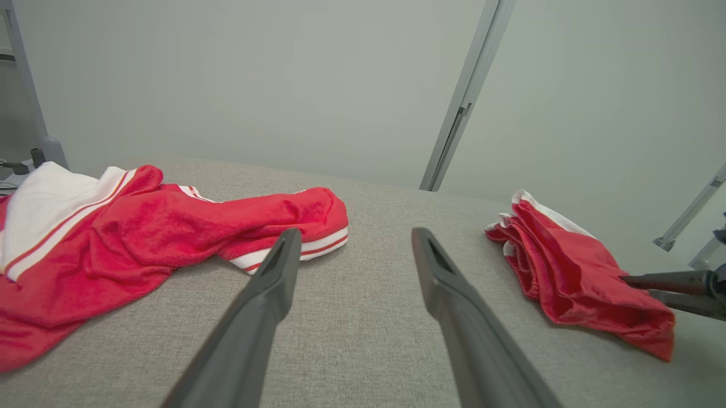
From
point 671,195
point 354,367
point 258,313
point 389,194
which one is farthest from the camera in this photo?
point 671,195

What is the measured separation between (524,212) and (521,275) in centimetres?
7.3

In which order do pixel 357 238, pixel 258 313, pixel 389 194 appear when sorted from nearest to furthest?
pixel 258 313 < pixel 357 238 < pixel 389 194

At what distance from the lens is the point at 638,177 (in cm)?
87.8

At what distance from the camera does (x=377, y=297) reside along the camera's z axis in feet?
0.801

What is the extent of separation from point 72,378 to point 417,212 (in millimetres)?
367

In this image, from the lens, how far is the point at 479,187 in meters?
0.856

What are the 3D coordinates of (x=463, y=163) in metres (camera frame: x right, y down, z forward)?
(0.290, -0.154, 0.810)

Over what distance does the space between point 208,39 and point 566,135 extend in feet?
3.113

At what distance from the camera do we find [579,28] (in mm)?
641

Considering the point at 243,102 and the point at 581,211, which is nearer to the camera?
the point at 243,102

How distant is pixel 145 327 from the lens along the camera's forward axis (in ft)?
0.600

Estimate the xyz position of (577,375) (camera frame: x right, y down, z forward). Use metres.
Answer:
(0.178, 0.133, 0.224)

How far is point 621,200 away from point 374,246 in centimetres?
107.0

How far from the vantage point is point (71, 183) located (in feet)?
0.830

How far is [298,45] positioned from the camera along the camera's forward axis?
599mm

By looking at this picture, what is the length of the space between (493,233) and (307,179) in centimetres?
27.8

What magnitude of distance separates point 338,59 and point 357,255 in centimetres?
52.1

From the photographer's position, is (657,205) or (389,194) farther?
(657,205)

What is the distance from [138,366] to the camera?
0.163 meters

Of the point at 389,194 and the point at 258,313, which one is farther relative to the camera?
the point at 389,194

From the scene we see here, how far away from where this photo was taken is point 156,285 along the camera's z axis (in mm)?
208

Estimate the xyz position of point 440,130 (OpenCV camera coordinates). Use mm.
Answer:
(206, -229, 740)
